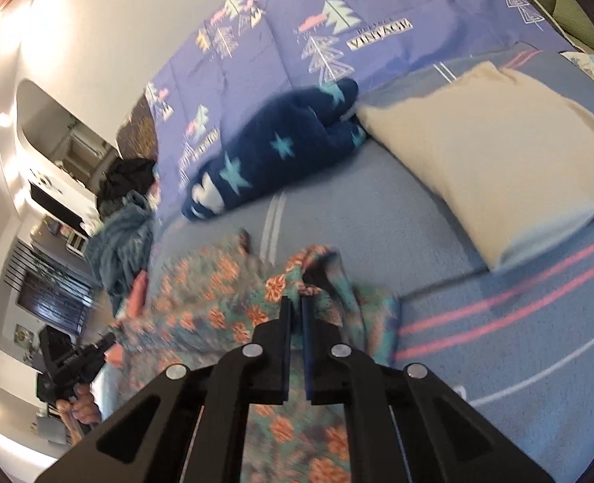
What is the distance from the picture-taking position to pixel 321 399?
68 mm

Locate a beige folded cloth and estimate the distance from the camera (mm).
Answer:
(494, 145), 117 mm

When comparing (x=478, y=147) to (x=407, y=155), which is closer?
(x=478, y=147)

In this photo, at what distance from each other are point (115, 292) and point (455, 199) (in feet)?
3.632

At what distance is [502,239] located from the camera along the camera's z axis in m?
0.086

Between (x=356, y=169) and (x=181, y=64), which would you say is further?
(x=181, y=64)

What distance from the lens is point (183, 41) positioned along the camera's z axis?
761 millimetres

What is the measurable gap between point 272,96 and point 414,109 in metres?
0.416

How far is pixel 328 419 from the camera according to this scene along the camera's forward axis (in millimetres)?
115

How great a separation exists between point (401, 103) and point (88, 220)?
3634 millimetres

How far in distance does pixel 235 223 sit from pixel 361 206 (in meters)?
0.186

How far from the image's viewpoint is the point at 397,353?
12.4 centimetres

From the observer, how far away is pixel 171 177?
0.864 meters

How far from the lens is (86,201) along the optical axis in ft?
7.231

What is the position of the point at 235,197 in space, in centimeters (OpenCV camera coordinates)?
(-8.8, -6.3, 34.1)

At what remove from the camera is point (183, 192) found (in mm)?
720

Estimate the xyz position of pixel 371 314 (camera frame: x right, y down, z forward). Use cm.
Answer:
(4.5, 4.4, 13.9)

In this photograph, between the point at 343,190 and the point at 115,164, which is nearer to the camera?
the point at 343,190
